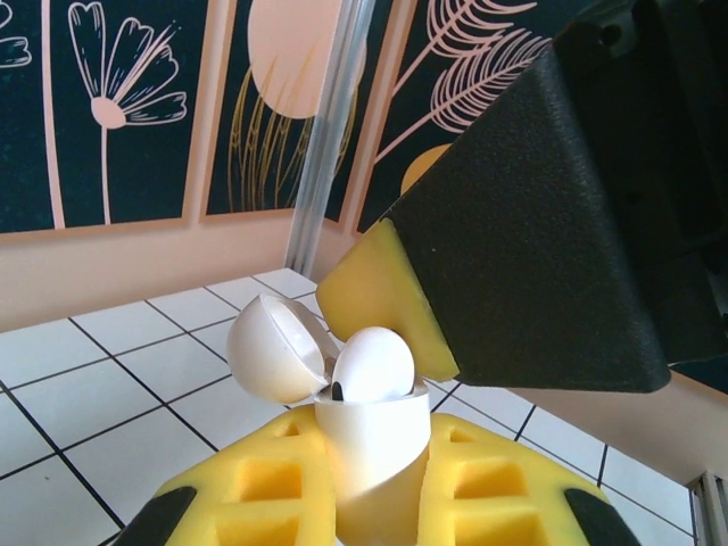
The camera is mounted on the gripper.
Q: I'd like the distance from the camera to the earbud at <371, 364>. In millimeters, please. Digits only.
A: 81
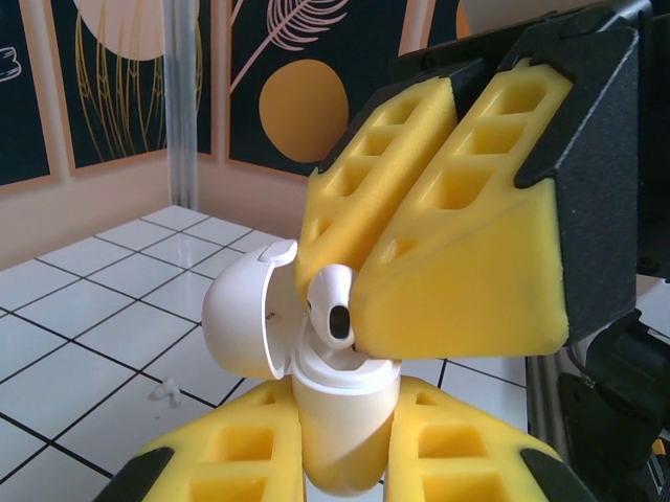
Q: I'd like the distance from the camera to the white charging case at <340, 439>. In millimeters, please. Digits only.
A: 72
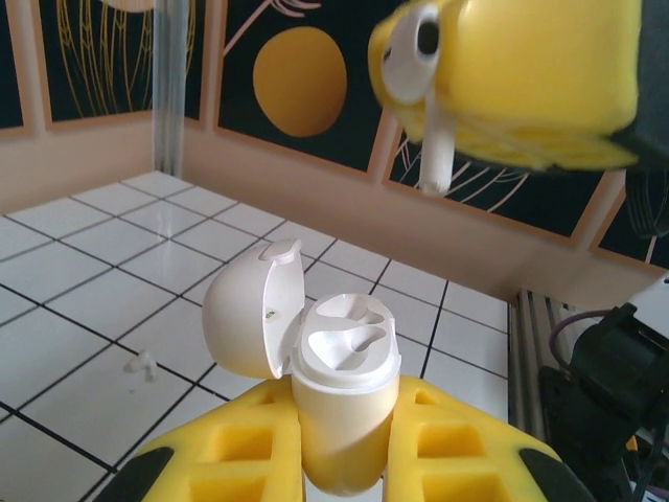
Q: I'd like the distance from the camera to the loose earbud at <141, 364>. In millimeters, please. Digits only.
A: 395
